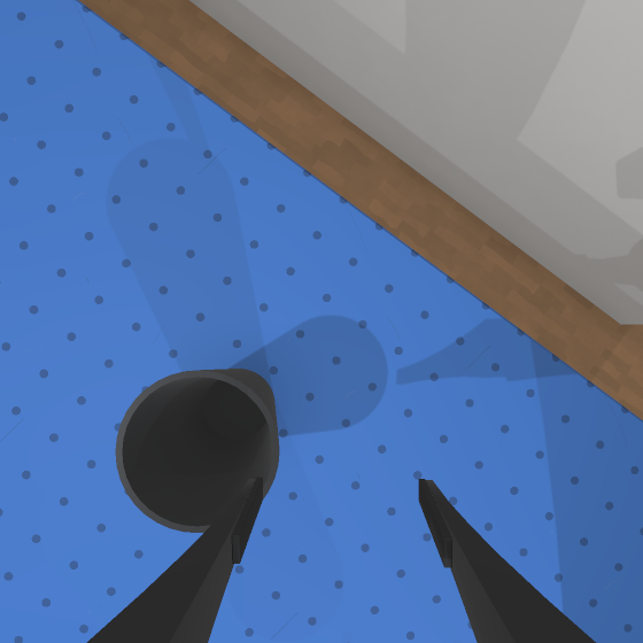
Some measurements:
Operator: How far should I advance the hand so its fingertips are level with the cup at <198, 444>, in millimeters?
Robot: 79
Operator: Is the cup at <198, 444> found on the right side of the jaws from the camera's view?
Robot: No
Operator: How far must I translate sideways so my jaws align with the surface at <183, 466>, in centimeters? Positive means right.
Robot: -8.6
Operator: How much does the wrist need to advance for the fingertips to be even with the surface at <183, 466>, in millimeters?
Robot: 53
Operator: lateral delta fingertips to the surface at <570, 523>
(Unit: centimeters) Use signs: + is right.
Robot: +16.6
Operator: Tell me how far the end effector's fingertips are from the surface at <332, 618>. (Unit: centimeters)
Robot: 18.5
